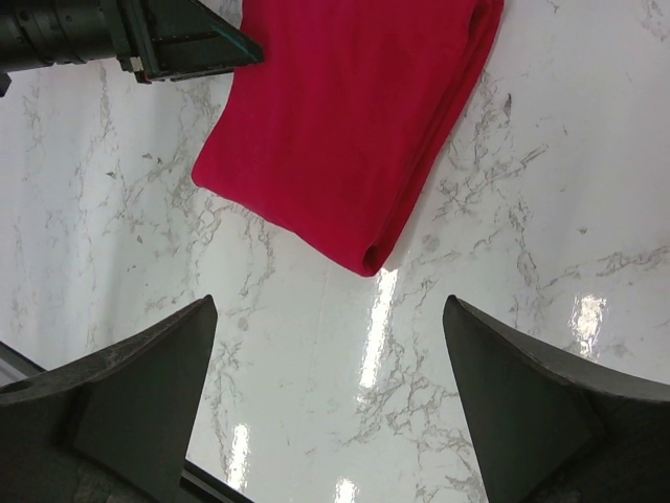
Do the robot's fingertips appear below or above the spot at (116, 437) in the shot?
above

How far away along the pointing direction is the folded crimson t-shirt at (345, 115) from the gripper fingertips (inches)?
7.2

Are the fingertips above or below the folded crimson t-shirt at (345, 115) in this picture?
below

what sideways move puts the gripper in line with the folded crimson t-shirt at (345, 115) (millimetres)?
right by 12

